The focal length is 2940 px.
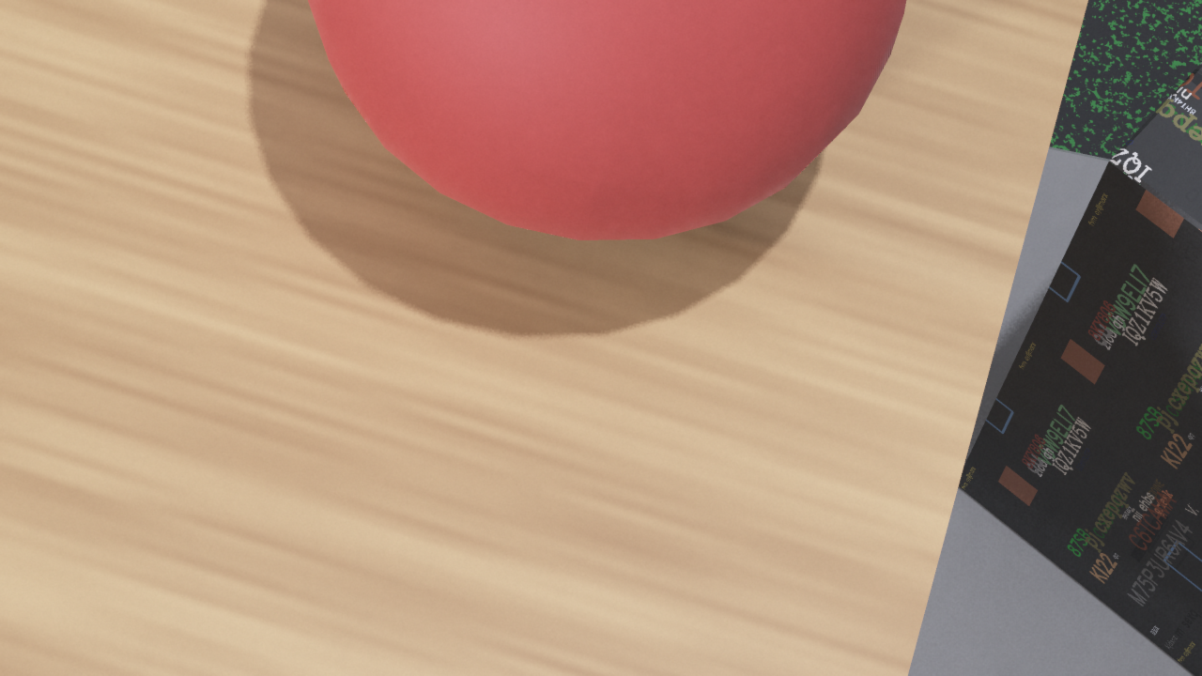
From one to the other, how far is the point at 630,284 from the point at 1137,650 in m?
0.421

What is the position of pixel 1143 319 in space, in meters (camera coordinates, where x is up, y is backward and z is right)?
(0.004, -0.620, 0.114)

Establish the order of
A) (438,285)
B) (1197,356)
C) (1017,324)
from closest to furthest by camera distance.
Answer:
(438,285) → (1197,356) → (1017,324)

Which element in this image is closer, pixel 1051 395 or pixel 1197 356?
pixel 1197 356

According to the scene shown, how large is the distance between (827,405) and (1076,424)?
0.363 m

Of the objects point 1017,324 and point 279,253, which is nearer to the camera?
point 279,253

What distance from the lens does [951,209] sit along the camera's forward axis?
0.329m

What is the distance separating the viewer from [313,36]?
33.2 cm

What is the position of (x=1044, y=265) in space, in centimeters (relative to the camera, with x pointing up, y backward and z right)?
(1.9, -76.1, 11.5)

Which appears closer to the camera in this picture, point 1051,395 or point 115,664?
point 115,664

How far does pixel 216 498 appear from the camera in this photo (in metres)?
0.305

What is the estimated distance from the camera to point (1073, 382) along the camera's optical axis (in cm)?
65.7

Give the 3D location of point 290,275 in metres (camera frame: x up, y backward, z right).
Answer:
(0.007, -0.317, -0.034)

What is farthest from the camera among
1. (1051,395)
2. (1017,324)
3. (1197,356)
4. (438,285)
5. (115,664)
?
(1017,324)

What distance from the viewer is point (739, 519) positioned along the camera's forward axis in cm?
30.9

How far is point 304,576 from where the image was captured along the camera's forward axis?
0.302m

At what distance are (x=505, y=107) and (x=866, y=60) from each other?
0.038 metres

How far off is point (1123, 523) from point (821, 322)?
38.0 centimetres

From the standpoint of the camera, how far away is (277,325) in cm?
31.5

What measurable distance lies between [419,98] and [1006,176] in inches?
3.03

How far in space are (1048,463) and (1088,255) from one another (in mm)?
86

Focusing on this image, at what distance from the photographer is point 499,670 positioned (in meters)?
0.299

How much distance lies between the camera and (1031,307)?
755 mm
